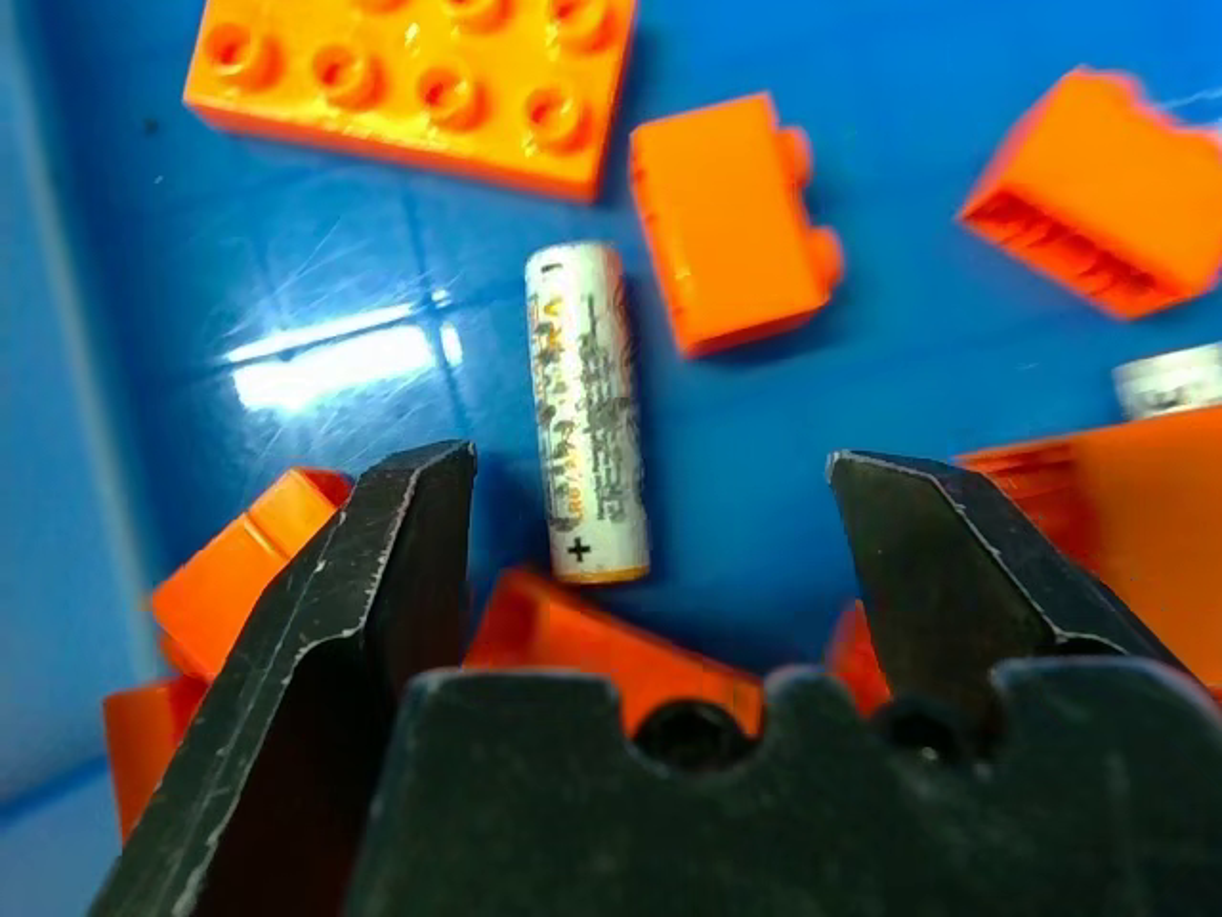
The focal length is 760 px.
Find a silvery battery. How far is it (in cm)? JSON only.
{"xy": [587, 411], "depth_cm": 10.0}
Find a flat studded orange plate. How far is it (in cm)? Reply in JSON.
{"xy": [411, 75], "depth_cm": 10.5}
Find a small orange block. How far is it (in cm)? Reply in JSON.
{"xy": [732, 220], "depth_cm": 9.9}
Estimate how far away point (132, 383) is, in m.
0.108
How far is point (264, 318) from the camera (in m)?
0.113
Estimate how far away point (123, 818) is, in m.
0.087
